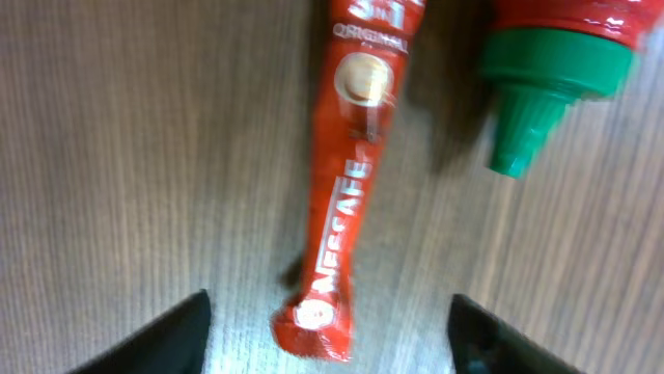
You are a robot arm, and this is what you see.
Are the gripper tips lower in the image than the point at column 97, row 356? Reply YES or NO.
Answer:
NO
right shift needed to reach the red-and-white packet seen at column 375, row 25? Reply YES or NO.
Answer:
YES
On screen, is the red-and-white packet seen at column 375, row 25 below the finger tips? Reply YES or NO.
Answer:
NO
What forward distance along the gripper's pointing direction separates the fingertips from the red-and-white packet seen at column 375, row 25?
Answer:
4.6 cm
